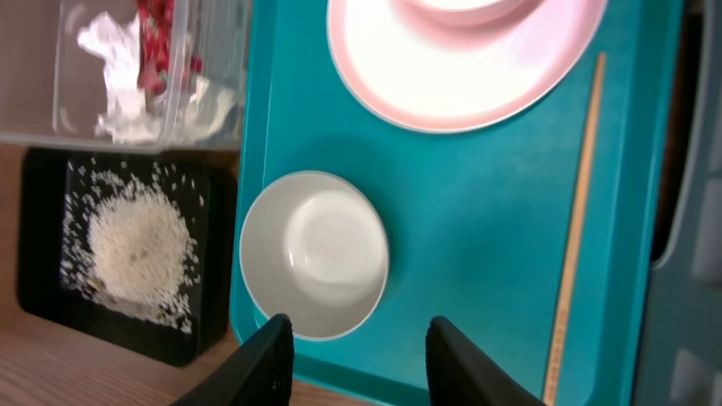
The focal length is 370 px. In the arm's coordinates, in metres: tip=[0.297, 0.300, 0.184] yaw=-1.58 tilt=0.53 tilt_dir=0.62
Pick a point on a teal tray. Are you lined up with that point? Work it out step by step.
Teal tray: pixel (484, 259)
Where the gripper would land: (442, 247)
Offset right in the image ≈ 0.030 m
Offset up in the image ≈ -0.008 m
Image right, in the arm's axes = (cos(yaw), sin(yaw)) = (cos(-1.58), sin(-1.58)) = (-0.009, -1.000)
Image up, in the arm's axes = (-sin(yaw), cos(yaw)) = (1.000, -0.009)
Move = offset right × image right + offset up × image up = 0.030 × (-0.009, -1.000) + (-0.008) × (1.000, -0.009) = (-0.008, -0.030) m
Target = tip + move = (0.297, 0.300) + (-0.008, -0.030) = (0.289, 0.270) m
Distance to move = √((-0.008)² + (-0.030)²) = 0.031 m
Lined up (within 0.02 m)? 0.031 ≥ 0.02, so no
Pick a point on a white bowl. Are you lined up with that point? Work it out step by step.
White bowl: pixel (316, 254)
Where the gripper would land: (442, 247)
Offset right in the image ≈ -0.105 m
Offset up in the image ≈ -0.011 m
Image right, in the arm's axes = (cos(yaw), sin(yaw)) = (cos(-1.58), sin(-1.58)) = (-0.009, -1.000)
Image up, in the arm's axes = (-sin(yaw), cos(yaw)) = (1.000, -0.009)
Move = offset right × image right + offset up × image up = -0.105 × (-0.009, -1.000) + (-0.011) × (1.000, -0.009) = (-0.010, 0.105) m
Target = tip + move = (0.297, 0.300) + (-0.010, 0.105) = (0.287, 0.405) m
Distance to move = √((-0.010)² + 0.105²) = 0.105 m
Lined up (within 0.02 m)? 0.105 ≥ 0.02, so no
